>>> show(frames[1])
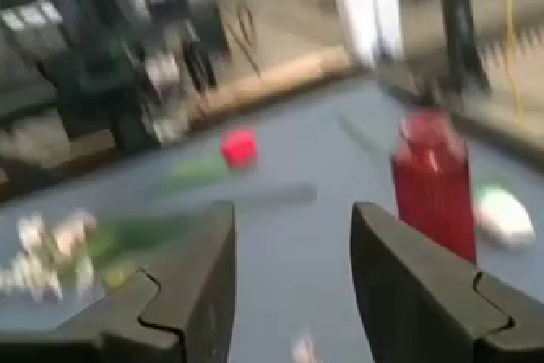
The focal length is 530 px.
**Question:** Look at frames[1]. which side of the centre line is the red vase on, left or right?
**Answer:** right

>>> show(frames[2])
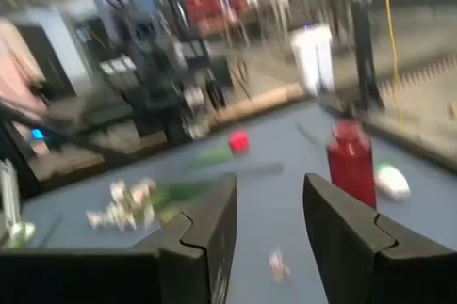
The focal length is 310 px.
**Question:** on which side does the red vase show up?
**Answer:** right

